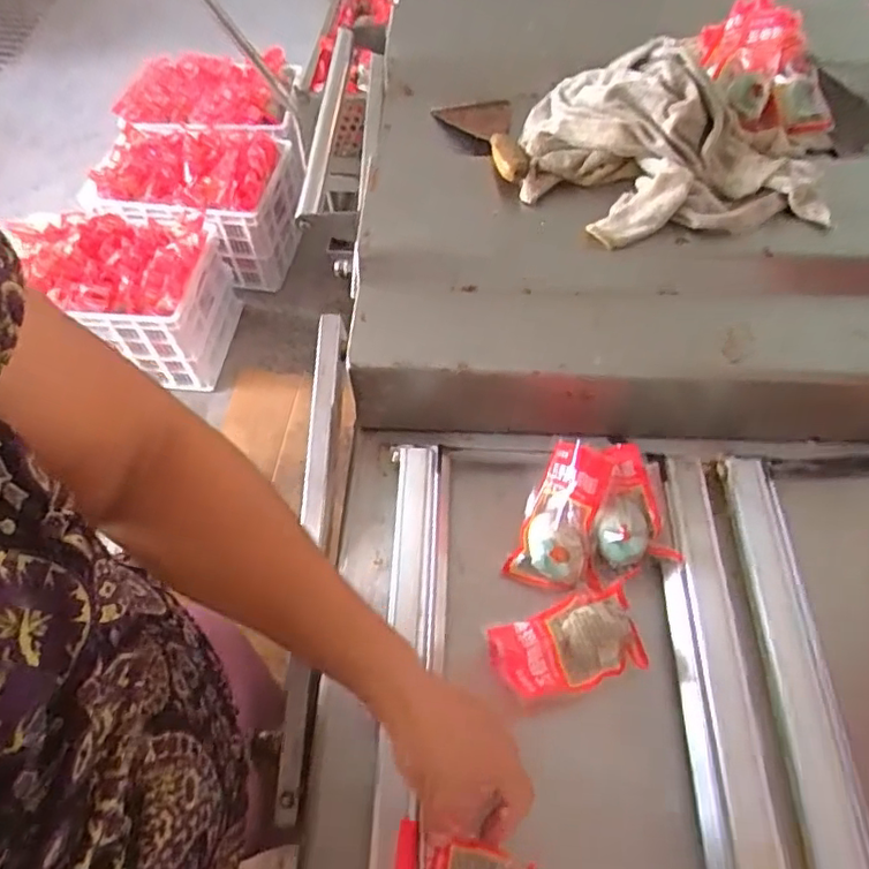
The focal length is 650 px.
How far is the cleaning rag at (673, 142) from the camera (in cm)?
63.6
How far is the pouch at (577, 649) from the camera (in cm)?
50.6
